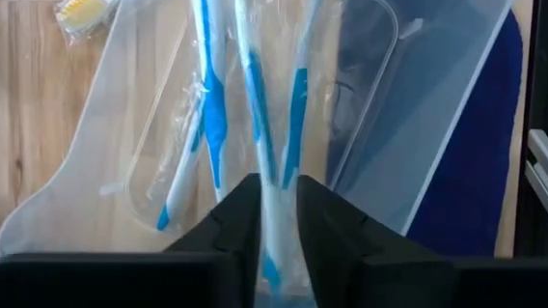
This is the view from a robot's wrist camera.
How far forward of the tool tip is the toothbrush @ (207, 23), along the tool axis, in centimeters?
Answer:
Something like 9.0 cm.
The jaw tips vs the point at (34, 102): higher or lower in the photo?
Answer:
The jaw tips are lower in the photo.
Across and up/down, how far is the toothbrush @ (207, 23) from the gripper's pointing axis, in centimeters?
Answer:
The gripper should go 3.3 cm left and 5.5 cm up.
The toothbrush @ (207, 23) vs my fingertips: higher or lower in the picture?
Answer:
The toothbrush @ (207, 23) is higher in the picture.
